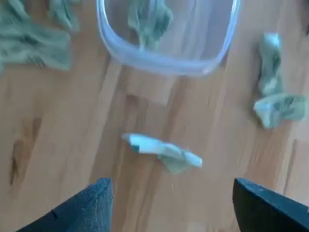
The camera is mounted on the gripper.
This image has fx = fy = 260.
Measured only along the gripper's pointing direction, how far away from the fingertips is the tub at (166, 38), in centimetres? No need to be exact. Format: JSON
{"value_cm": 14}
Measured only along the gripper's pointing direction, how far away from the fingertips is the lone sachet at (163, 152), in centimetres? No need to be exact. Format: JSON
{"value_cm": 8}
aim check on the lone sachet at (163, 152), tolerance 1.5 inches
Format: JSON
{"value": true}
